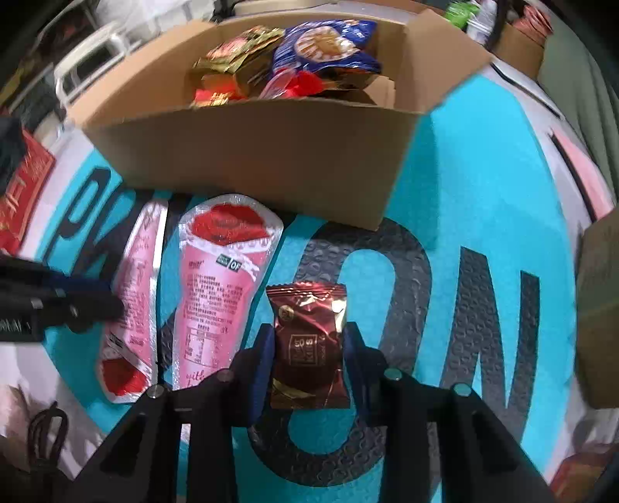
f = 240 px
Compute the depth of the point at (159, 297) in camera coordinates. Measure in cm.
13.7 cm
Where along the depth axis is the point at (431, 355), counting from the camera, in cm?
11.6 cm
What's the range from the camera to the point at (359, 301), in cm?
13.0 cm
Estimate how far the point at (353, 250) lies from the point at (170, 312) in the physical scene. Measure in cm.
12.3 cm
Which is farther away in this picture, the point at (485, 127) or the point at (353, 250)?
The point at (485, 127)
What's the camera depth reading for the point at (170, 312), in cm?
13.3 cm
